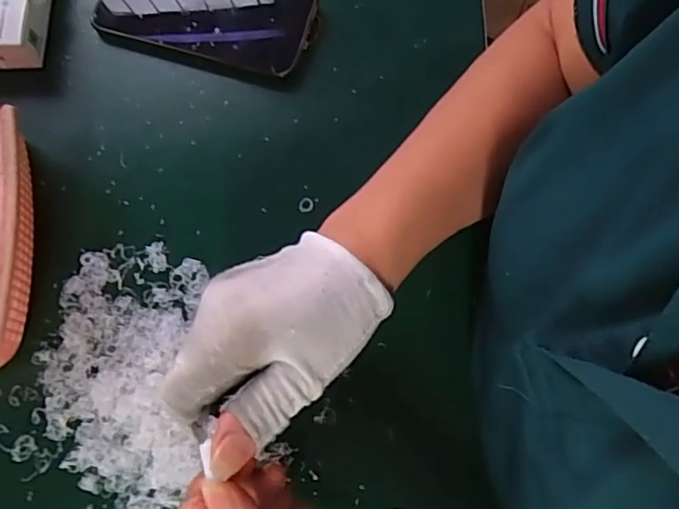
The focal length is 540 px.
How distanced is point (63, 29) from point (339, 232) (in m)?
0.291

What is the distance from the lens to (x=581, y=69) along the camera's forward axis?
0.951 feet

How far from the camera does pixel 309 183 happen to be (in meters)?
0.377

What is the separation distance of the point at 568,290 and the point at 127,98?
33.2cm

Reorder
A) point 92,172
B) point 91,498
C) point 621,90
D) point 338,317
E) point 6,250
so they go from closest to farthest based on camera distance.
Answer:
1. point 621,90
2. point 338,317
3. point 6,250
4. point 91,498
5. point 92,172

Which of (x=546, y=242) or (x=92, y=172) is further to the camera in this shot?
(x=92, y=172)

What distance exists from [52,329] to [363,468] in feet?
0.718

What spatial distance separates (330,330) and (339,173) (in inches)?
6.13

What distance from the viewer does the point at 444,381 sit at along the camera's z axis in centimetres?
34.6

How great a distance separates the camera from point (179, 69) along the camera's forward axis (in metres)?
0.394

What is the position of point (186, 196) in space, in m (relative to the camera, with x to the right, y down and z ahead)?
(-0.106, -0.040, 0.376)

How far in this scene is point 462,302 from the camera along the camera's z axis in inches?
14.16

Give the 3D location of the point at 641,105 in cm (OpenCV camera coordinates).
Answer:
(10.9, -5.4, 19.5)

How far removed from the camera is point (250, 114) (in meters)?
0.391

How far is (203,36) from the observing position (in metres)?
0.389

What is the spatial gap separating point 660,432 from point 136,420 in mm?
273

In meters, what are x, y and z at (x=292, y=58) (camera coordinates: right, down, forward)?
(-0.034, -0.143, 0.390)

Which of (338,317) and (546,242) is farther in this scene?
(338,317)

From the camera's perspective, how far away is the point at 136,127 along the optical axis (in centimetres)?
38.9

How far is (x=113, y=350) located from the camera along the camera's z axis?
0.348m

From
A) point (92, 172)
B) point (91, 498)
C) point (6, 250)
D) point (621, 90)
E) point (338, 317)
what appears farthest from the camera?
point (92, 172)

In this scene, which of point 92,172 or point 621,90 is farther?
point 92,172

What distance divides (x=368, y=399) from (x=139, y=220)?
195mm
